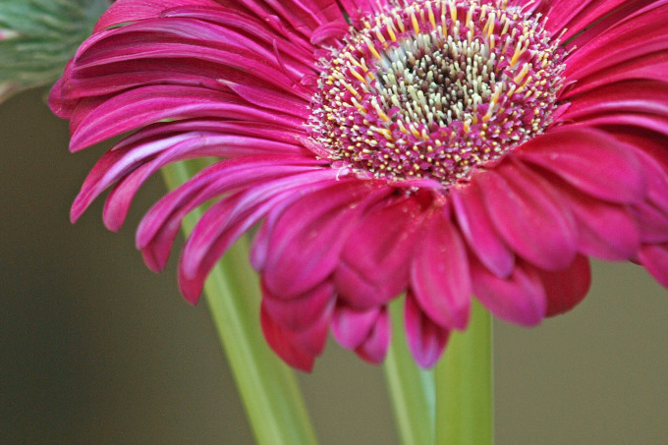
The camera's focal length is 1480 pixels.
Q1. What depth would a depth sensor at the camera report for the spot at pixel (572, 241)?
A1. The spot at pixel (572, 241) sits 148 mm from the camera.

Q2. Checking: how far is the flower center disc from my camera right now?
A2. The camera depth at the flower center disc is 204 mm.

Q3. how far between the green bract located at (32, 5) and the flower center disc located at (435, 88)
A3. The real-world distance between the green bract located at (32, 5) and the flower center disc located at (435, 88) is approximately 59 mm.

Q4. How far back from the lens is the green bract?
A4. The green bract lies at roughly 213 mm from the camera.

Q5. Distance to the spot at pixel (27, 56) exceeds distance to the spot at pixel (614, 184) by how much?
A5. The distance from the camera to the spot at pixel (27, 56) minus the distance to the spot at pixel (614, 184) comes out to 61 mm.

